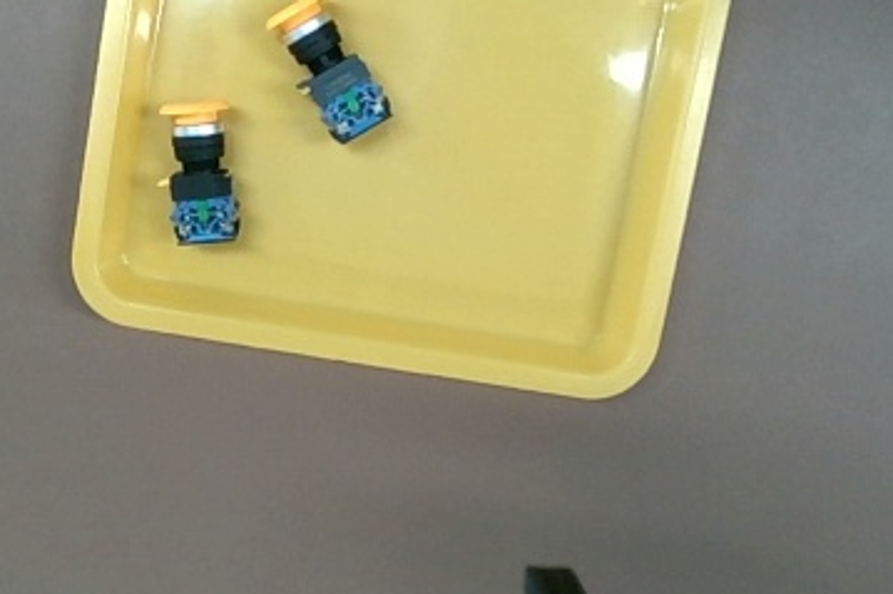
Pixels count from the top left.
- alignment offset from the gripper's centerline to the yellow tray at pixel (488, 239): 12 centimetres to the right / 1 centimetre up.
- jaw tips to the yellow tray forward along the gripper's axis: 40 centimetres.
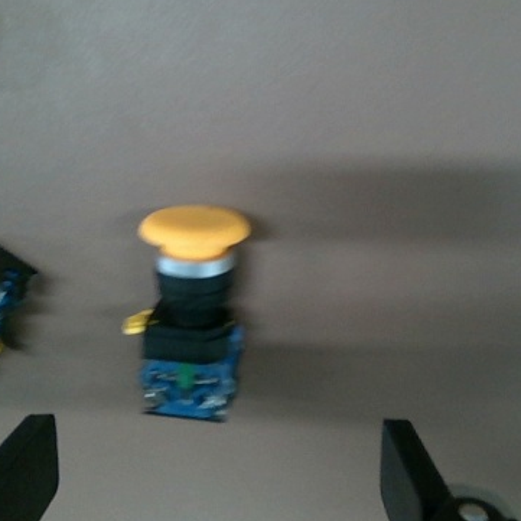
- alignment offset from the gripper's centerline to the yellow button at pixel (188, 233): 1 centimetre to the left / 5 centimetres up.
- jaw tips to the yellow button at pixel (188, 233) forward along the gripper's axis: 4 centimetres.
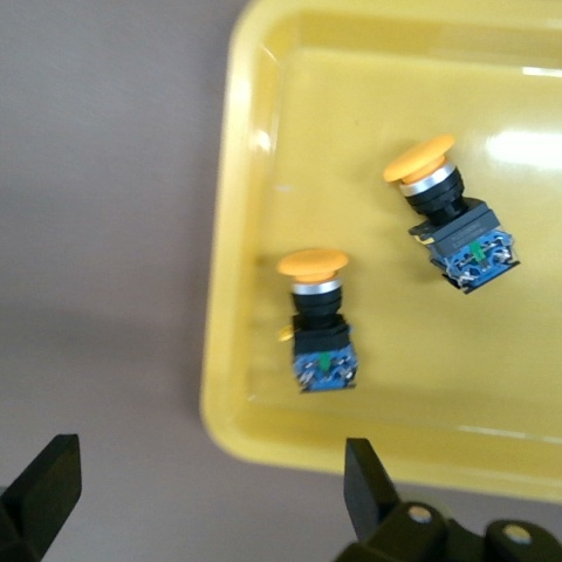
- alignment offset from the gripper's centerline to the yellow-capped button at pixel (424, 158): 10 centimetres to the right / 11 centimetres up.
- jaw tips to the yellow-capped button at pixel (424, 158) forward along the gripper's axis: 7 centimetres.
